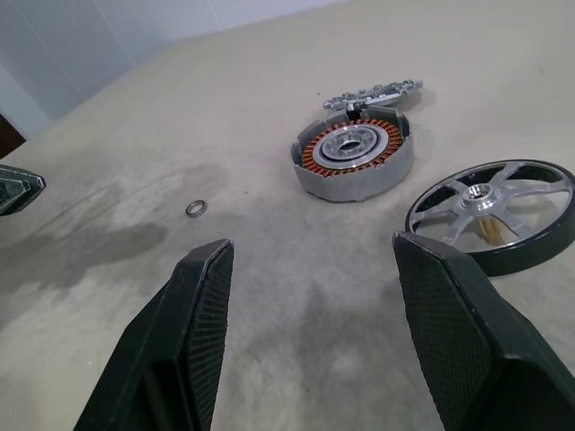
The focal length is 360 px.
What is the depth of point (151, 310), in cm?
6.8
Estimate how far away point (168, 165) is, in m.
0.36
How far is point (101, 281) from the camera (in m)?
0.27
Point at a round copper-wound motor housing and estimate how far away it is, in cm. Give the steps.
Pixel: (342, 165)
Endpoints: (293, 165), (411, 146)
Apparent size = sqrt((411 - 293)^2 + (165 - 146)^2) = 120 px
Actual size: about 8.5 cm
Distance = focal length * actual size / apparent size = 360 * 8.5 / 120 = 25.5 cm
